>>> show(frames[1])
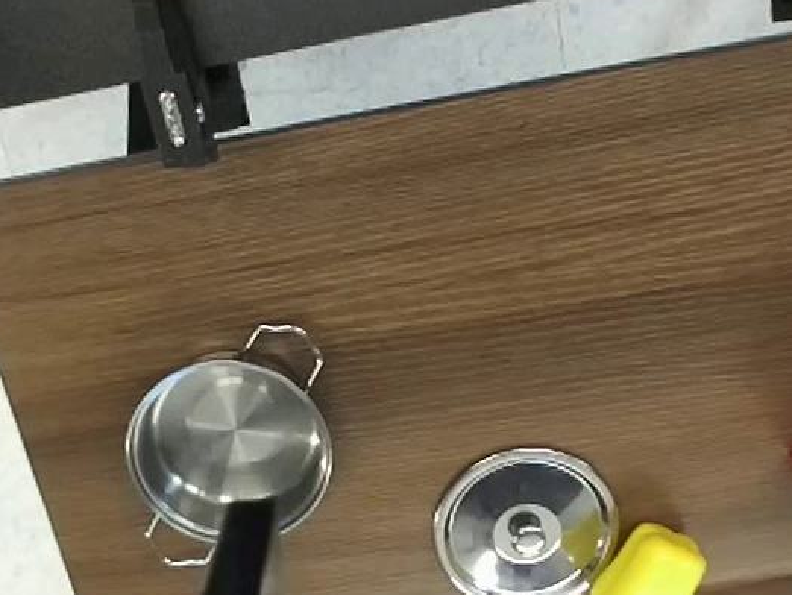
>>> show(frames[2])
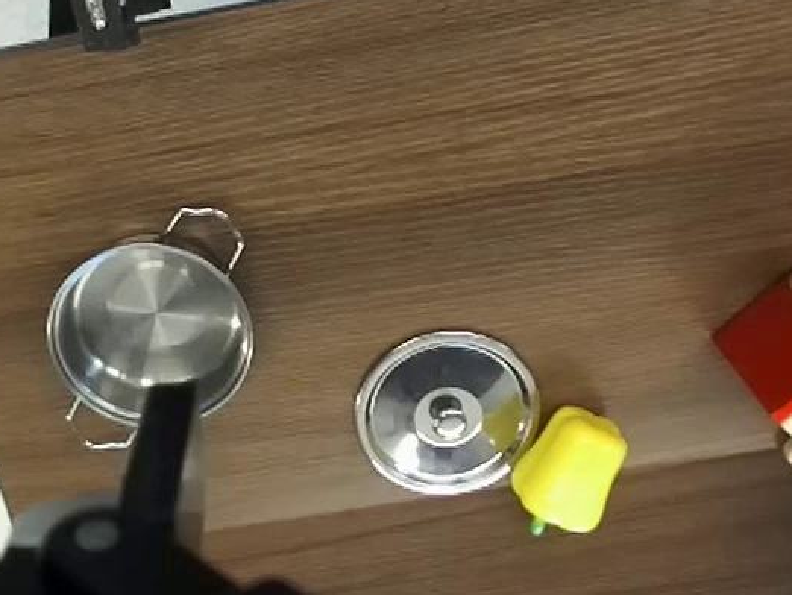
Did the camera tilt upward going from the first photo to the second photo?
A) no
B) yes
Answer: A
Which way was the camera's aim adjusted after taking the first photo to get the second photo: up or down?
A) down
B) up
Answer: A
